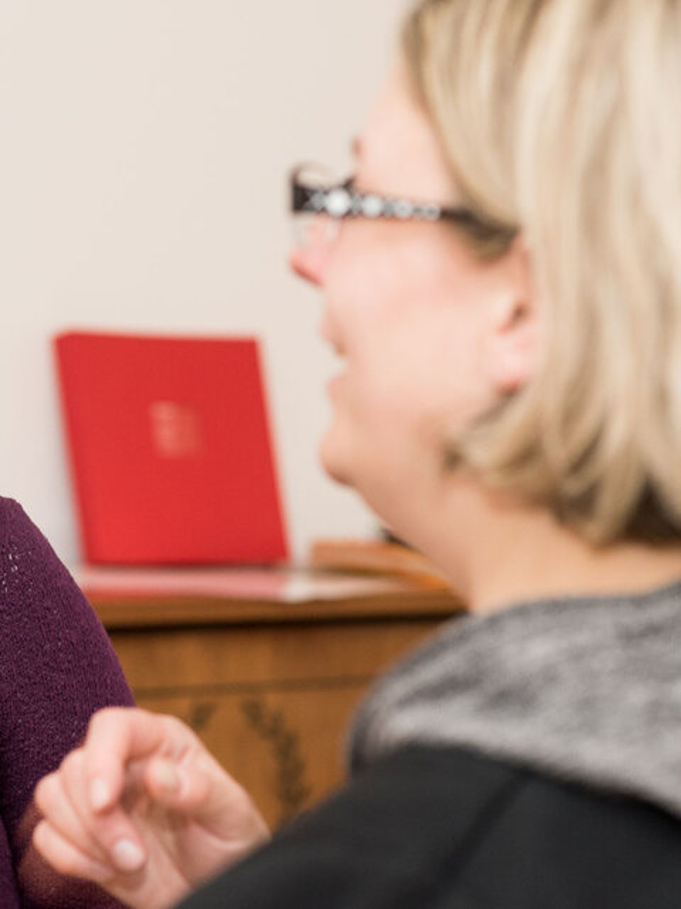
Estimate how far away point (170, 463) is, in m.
2.763
